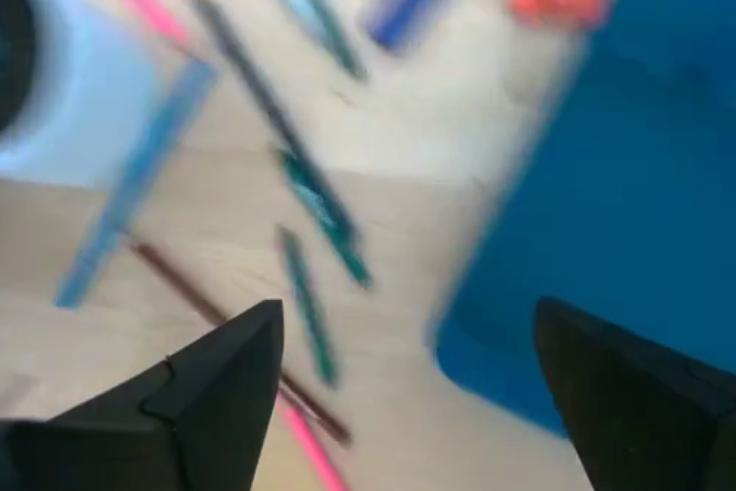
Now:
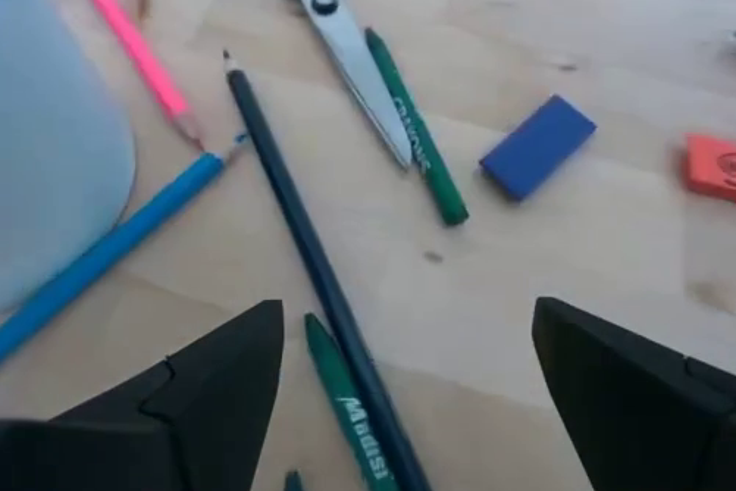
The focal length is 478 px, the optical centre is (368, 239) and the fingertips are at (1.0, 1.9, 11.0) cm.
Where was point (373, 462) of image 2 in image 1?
[325, 219]
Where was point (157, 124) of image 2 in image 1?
[163, 45]
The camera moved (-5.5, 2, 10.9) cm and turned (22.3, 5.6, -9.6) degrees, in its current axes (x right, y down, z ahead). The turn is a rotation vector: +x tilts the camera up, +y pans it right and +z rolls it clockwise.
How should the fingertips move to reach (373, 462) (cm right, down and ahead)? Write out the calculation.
Same point in image 1: (325, 219)
Lens distortion: small
Corrected for the turn = (325, 219) rotated by (-22.3, -5.6, 9.6) degrees = (261, 400)
Disparity in x = 261 - 373 = -112 px
Pixels from centre = 261 - 368 = -107 px
Depth = (focal length * move right - pixels from centre * move ahead) / disparity = (478 * (-5.5) - (-107) * 10.9) / (-112) = (-2629 - (-1166.3)) / (-112) = -1462.7 / (-112) = 13.1 cm
Right of the camera = (x - centre x) * depth / focal length = (373 - 368) * 13.1 / 478 = 0.1 cm
Down from the camera = (y - centre y) * depth / focal length = (462 - 239) * 13.1 / 478 = 6.1 cm
From the fingertips = (right, down, depth) - fingertips = (0.1, 6.1, 13.1) - (1.0, 1.9, 11.0) = (-0.9, 4.2, 2.1) cm
Would the fingertips close on that exact spot? no
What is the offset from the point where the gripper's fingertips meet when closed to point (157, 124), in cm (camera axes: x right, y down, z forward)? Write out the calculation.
Same point in image 1: (163, 45)
Lens distortion: small
Corrected for the turn = (163, 45) rotated by (-22.3, -5.6, 9.6) degrees = (145, 203)
Disparity in y = 203 - 124 = 79 px
Pixels from centre = 203 - 239 = -36 px
Depth = (focal length * move down - pixels from centre * move ahead) / disparity = (478 * 2 - (-36) * 10.9) / 79 = (956 - (-392.4)) / 79 = 1348.4 / 79 = 17.1 cm
Right of the camera = (x - centre x) * depth / focal length = (157 - 368) * 17.1 / 478 = -7.5 cm
Down from the camera = (y - centre y) * depth / focal length = (124 - 239) * 17.1 / 478 = -4.1 cm
From the fingertips = (right, down, depth) - fingertips = (-7.5, -4.1, 17.1) - (1.0, 1.9, 11.0) = (-8.5, -6.0, 6.1) cm
Would the fingertips close on that exact spot? no
